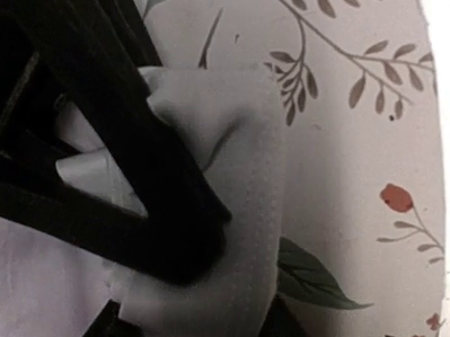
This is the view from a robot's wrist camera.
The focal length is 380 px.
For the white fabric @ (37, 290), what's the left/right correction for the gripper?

Left: 5.4 centimeters

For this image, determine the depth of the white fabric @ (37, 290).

11.5 centimeters

